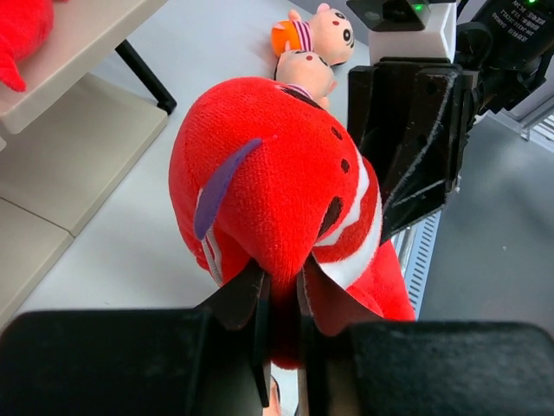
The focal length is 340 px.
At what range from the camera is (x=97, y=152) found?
1.549ft

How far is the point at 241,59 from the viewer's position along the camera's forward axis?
66.4 cm

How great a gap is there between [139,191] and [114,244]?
86mm

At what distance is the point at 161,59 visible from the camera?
1.994 ft

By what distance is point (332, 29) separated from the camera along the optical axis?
0.65m

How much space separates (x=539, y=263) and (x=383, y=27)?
25.55 inches

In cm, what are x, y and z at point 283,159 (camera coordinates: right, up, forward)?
(0.1, 1.7, 11.8)

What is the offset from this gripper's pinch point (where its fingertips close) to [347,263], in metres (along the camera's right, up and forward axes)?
(0.029, -0.006, 0.006)

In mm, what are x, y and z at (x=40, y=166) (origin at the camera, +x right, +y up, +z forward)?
(-319, 55, 442)

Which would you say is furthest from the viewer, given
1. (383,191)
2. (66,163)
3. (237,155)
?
(66,163)

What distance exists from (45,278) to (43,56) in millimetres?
268

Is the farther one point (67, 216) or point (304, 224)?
point (67, 216)

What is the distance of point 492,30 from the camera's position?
238 millimetres

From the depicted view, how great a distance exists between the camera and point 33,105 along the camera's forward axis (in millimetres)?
265

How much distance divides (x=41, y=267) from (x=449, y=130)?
0.45m

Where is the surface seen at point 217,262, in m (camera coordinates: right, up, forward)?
(-0.025, -0.021, 0.132)

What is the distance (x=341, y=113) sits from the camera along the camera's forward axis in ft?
2.21

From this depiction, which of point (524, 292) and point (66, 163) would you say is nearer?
point (66, 163)

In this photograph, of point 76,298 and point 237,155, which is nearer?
point 237,155

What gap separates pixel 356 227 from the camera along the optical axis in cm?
15.4

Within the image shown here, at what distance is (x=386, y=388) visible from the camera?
0.03 metres

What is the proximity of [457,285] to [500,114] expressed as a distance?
1.616 ft

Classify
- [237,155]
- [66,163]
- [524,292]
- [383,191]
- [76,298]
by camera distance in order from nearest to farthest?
[237,155]
[383,191]
[76,298]
[66,163]
[524,292]

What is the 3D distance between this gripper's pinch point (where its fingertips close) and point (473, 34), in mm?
223

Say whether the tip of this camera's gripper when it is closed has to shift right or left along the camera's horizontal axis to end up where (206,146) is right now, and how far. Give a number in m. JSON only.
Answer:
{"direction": "left", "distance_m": 0.028}

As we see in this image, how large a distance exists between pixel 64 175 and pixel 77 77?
0.20m

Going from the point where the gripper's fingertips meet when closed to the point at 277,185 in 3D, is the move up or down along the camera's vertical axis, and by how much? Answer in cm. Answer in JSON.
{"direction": "up", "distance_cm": 2.7}
